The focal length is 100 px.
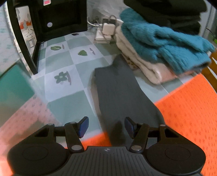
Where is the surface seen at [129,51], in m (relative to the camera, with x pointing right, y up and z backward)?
(0.069, 0.129, -0.291)

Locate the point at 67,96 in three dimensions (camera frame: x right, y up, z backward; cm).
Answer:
(-9.1, -0.8, -22.0)

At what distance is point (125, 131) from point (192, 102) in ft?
0.75

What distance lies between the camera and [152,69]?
0.746 feet

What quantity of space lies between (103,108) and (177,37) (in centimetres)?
22.6

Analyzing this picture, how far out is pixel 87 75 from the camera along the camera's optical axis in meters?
0.26

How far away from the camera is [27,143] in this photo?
1.98 inches

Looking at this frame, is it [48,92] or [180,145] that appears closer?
[180,145]

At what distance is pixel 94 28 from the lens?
47.6 centimetres

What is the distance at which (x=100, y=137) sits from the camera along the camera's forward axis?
17.1 centimetres

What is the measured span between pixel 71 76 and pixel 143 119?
0.676ft

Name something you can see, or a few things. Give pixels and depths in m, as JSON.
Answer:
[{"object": "orange mat", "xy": [190, 108], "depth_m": 0.208}, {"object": "checked cloth", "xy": [68, 63], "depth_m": 0.291}, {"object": "dark grey garment", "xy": [118, 86], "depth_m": 0.212}]

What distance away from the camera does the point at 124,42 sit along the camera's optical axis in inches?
11.47

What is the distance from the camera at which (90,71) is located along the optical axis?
0.27 metres

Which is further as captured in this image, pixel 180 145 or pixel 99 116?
pixel 99 116

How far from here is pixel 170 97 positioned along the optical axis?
0.746 ft

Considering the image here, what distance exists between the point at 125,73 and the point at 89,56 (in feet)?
0.50

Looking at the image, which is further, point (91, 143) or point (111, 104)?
point (111, 104)
